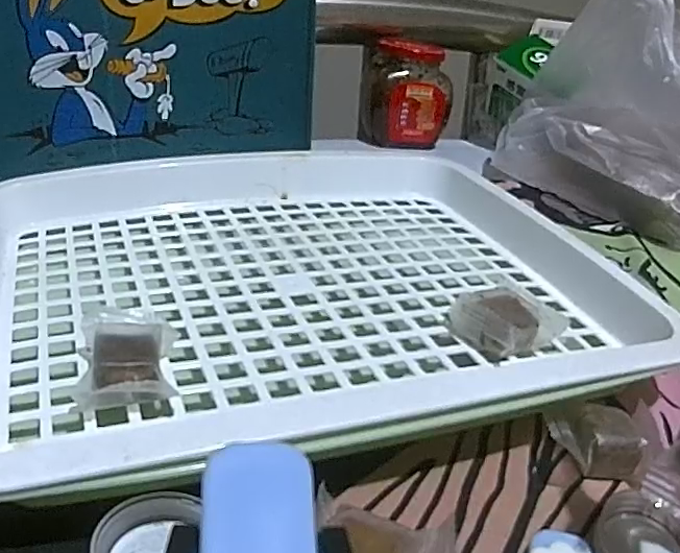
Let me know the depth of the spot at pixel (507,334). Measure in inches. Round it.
Close to 10 inches.

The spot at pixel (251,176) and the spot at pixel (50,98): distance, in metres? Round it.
They're about 0.17 metres apart.

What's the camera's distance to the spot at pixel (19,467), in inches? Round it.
Close to 6 inches.

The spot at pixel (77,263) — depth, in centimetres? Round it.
Estimated at 30 centimetres.

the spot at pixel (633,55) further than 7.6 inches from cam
yep

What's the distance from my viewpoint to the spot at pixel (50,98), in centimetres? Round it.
Looks like 42 centimetres.

